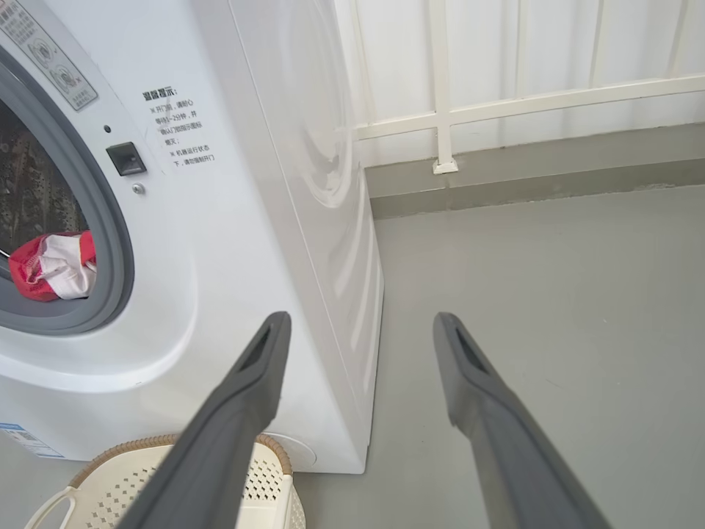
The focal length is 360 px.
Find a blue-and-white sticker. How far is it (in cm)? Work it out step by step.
Position in the image: (18, 434)
Opposite edges: (1, 422), (52, 457)
Size in the image = √((52 - 1)² + (457 - 422)²) = 62 px
Actual size ≈ 10.5 cm
Depth = focal length × actual size / size in the image = 360 × 10.5 / 62 = 61.0 cm
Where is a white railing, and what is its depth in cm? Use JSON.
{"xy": [446, 112], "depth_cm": 103.5}
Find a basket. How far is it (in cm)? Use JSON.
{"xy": [100, 493], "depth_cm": 46.0}
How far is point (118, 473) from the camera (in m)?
0.471
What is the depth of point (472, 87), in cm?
102.1
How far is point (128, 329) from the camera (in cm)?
38.5
